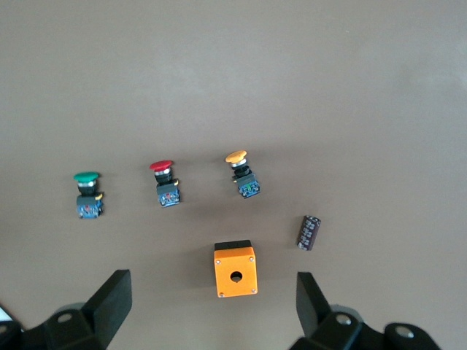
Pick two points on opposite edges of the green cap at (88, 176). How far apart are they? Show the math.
Actual size ≈ 4.0 cm
Edges: (74, 178), (98, 176)
Apparent size = √((98 − 74)² + (178 − 176)²) = 24 px
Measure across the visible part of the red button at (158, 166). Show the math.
Actual size ≈ 3.8 cm
Edges: (150, 169), (172, 162)
Apparent size = √((172 − 150)² + (169 − 162)²) = 23 px
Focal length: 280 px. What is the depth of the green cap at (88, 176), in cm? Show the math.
Depth = focal length × actual size ÷ apparent size = 280 × 4.0 ÷ 24 = 46.7 cm
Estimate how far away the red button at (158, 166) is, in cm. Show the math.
Depth = focal length × actual size ÷ apparent size = 280 × 3.8 ÷ 23 = 46.3 cm
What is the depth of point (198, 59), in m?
0.472
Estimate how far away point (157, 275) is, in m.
0.556
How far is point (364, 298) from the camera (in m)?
0.606
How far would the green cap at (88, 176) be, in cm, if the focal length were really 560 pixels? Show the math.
Depth = focal length × actual size ÷ apparent size = 560 × 4.0 ÷ 24 = 93.3 cm
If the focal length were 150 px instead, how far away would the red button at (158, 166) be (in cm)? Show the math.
Depth = focal length × actual size ÷ apparent size = 150 × 3.8 ÷ 23 = 24.8 cm
